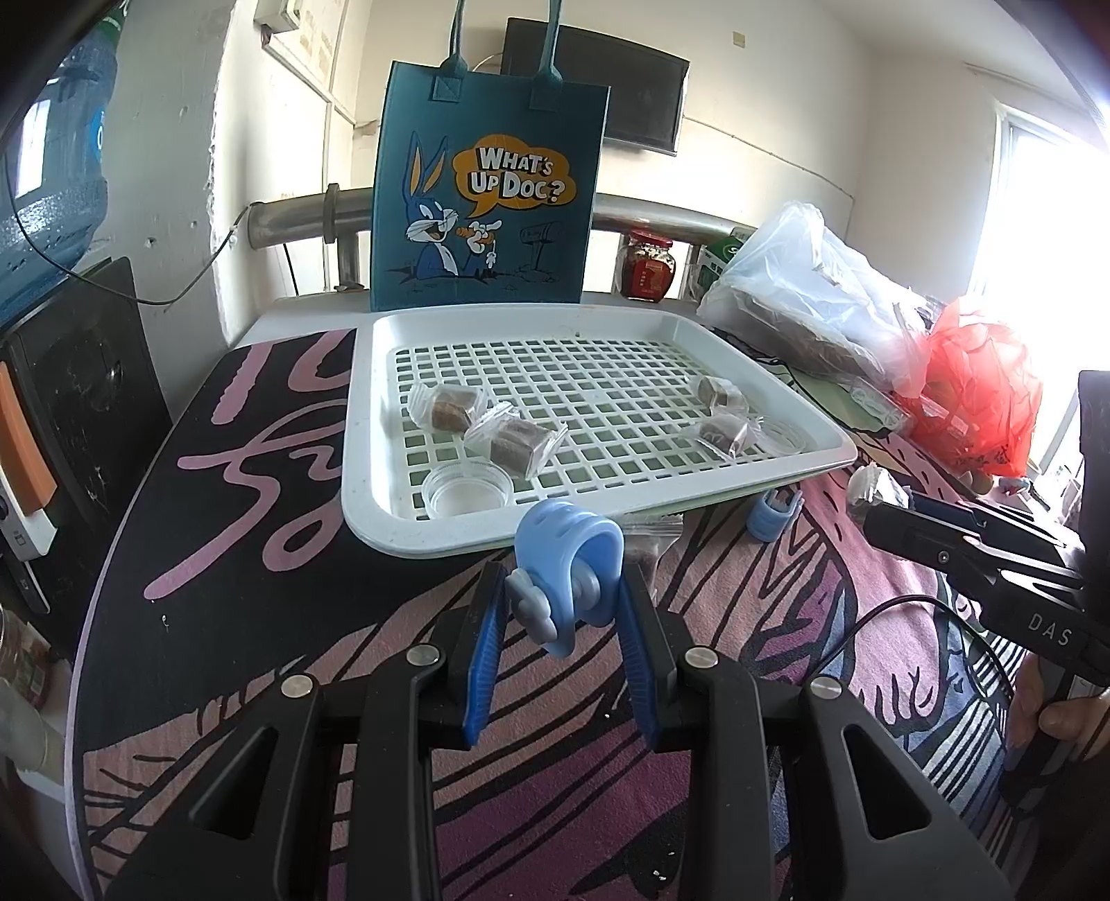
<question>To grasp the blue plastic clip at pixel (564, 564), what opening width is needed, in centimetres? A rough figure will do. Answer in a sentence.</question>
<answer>The blue plastic clip at pixel (564, 564) is roughly 3 cm across.</answer>
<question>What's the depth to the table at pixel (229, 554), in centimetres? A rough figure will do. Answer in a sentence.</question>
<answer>The table at pixel (229, 554) appears at a camera distance of 16 cm.</answer>
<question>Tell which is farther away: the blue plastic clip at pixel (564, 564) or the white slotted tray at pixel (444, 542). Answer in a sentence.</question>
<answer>Between the blue plastic clip at pixel (564, 564) and the white slotted tray at pixel (444, 542), the more distant from the lens is the white slotted tray.</answer>
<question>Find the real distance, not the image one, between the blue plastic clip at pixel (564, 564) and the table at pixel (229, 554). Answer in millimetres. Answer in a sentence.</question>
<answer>The distance from the blue plastic clip at pixel (564, 564) to the table at pixel (229, 554) is 169 mm.</answer>
